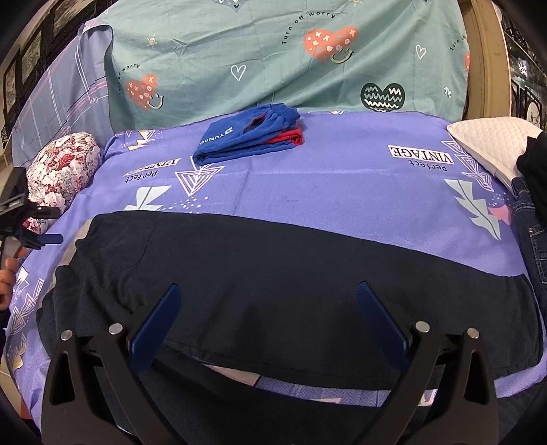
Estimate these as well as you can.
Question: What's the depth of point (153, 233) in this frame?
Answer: I'd estimate 25.3 cm.

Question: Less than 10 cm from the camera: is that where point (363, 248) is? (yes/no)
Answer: no

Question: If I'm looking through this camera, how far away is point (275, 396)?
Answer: Estimated at 11.3 cm.

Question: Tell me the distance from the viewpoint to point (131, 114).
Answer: Maybe 57.9 cm.

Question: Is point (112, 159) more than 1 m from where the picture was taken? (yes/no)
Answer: no

